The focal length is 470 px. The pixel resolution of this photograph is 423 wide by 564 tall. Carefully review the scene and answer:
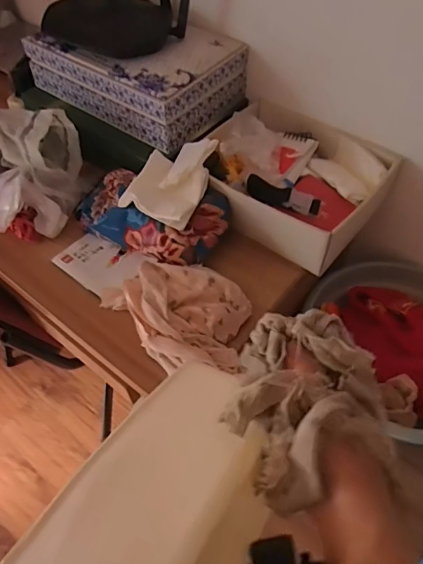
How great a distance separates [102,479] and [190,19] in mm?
744

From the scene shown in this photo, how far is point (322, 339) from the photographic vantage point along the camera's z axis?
33.4cm

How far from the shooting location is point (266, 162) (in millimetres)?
697

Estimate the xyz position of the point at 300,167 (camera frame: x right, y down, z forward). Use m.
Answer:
(0.137, -0.178, 0.727)

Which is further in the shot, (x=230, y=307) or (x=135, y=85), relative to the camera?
(x=135, y=85)

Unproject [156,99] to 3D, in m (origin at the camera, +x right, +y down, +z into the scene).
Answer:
(-0.082, -0.268, 0.675)

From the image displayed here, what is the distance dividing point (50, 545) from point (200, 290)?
405mm

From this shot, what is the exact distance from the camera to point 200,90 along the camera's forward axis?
717 millimetres

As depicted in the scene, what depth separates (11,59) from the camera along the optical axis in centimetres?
100.8

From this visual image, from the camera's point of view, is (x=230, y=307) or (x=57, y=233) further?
(x=57, y=233)

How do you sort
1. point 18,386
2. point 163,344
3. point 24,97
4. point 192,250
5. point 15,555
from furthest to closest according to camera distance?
point 18,386
point 24,97
point 192,250
point 163,344
point 15,555

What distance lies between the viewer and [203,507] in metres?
0.282

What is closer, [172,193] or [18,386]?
[172,193]

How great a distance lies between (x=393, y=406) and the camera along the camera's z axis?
2.251 ft

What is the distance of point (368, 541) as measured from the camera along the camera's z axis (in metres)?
0.285

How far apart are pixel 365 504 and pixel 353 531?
17mm

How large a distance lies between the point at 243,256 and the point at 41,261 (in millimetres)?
315

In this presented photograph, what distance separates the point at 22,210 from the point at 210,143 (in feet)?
1.016

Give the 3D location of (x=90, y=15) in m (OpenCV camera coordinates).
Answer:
(-0.215, -0.476, 0.804)

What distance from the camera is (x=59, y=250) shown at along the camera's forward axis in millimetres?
716

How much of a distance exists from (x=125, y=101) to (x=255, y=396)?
1.872 feet

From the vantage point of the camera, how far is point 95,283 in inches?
26.77

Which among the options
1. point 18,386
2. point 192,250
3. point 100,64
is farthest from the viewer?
point 18,386
